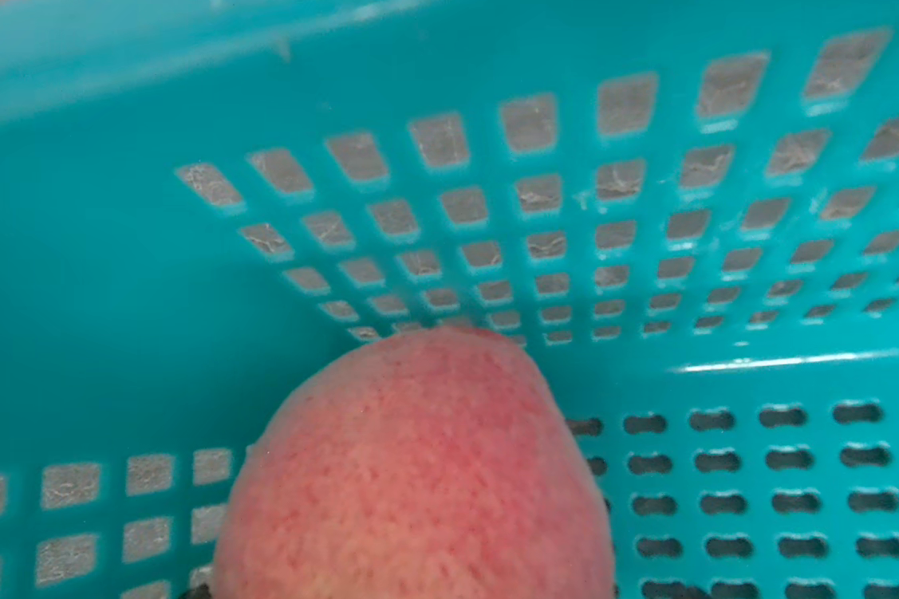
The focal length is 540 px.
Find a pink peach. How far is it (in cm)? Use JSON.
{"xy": [414, 556], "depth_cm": 7.1}
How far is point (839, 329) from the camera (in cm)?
11.8
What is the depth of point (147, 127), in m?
0.062
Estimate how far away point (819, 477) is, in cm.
12.2
